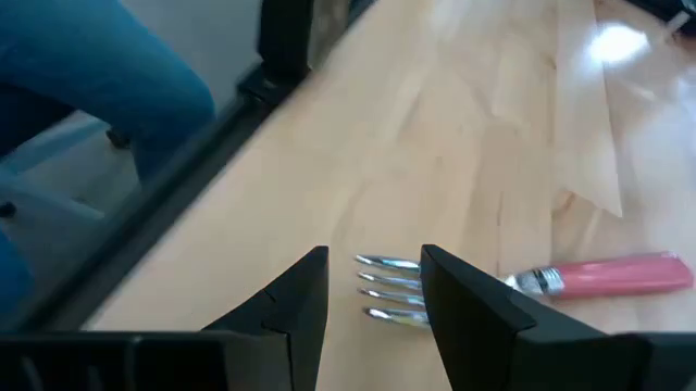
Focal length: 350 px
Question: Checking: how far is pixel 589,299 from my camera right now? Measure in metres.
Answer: 0.151 metres

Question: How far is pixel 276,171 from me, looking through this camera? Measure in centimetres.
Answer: 13.7 centimetres

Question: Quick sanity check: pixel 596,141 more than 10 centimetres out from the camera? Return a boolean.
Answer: True

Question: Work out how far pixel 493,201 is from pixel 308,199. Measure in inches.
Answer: 3.6 inches

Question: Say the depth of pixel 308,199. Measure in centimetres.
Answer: 13.5 centimetres

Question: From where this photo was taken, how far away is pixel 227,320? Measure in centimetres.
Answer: 6.1 centimetres

